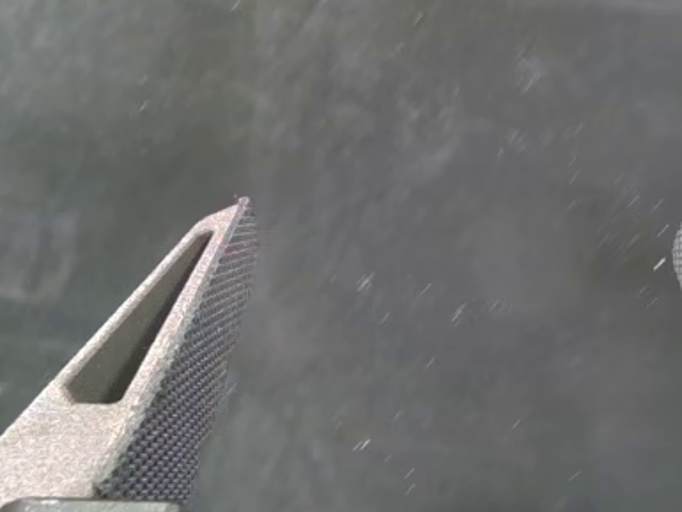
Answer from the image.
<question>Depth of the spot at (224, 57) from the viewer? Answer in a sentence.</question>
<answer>In camera coordinates, the spot at (224, 57) has a depth of 34.4cm.</answer>
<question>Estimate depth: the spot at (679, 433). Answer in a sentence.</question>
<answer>The photo places the spot at (679, 433) at a depth of 27.4cm.</answer>
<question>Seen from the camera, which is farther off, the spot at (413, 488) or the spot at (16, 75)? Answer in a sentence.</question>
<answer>Of the spot at (413, 488) and the spot at (16, 75), the camera is farther from the spot at (16, 75).</answer>
